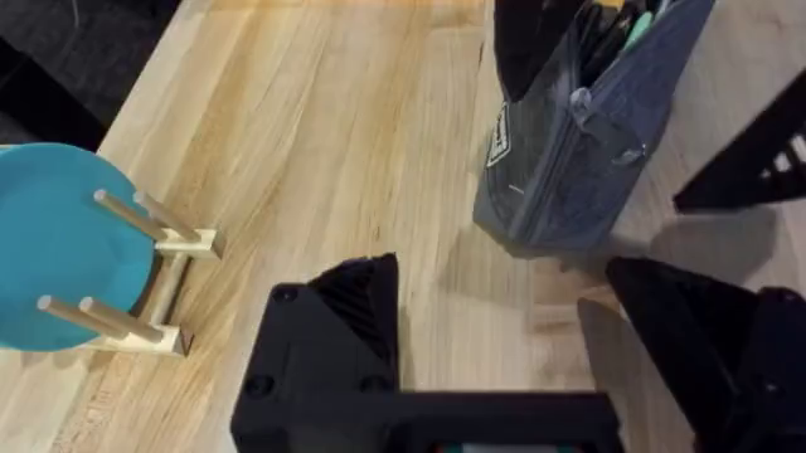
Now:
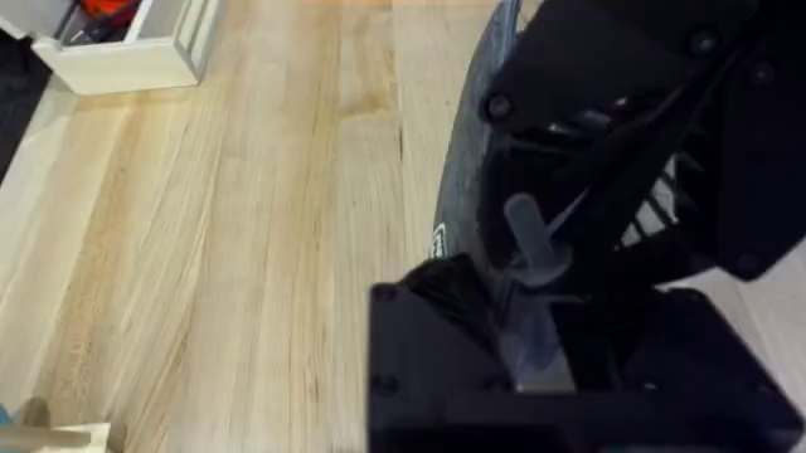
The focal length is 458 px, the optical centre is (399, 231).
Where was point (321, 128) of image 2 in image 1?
[412, 36]
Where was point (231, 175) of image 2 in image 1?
[330, 67]
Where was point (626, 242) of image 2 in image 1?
moved
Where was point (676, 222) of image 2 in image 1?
moved
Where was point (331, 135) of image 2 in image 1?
[420, 42]
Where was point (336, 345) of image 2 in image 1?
[399, 203]
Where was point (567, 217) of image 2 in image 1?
moved
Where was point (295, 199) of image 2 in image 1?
[381, 90]
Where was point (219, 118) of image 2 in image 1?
[326, 23]
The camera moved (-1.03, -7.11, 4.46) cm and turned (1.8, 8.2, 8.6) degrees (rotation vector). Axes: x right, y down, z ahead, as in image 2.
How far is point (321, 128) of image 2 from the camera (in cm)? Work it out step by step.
In image 1: (412, 36)
Lens distortion: small
Corrected for the turn = (412, 36) rotated by (-1.8, -8.2, -8.6) degrees = (318, 56)
Disparity in y = 56 - 128 = -72 px
Pixels from centre = 56 - 231 = -175 px
Depth = (focal length * move down - pixels from centre * move ahead) / disparity = (458 * (-7.11) - (-175) * 4.46) / (-72) = (-3256.38 - (-780.5)) / (-72) = -2475.88 / (-72) = 34.4 cm
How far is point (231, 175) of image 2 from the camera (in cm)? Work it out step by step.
In image 1: (330, 67)
Lens distortion: small
Corrected for the turn = (330, 67) rotated by (-1.8, -8.2, -8.6) degrees = (239, 95)
Disparity in y = 95 - 175 = -80 px
Pixels from centre = 95 - 231 = -136 px
Depth = (focal length * move down - pixels from centre * move ahead) / disparity = (458 * (-7.11) - (-136) * 4.46) / (-80) = (-3256.38 - (-606.56)) / (-80) = -2649.82 / (-80) = 33.1 cm
